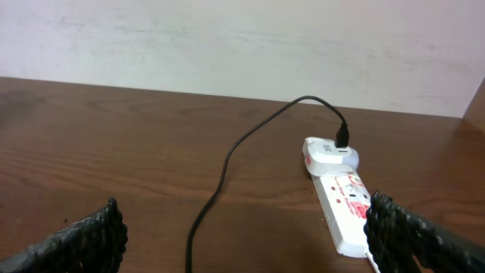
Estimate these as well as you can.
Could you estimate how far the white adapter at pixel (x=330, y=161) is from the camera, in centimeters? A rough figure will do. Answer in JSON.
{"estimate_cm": 32}
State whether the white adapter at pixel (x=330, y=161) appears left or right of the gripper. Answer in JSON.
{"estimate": "right"}
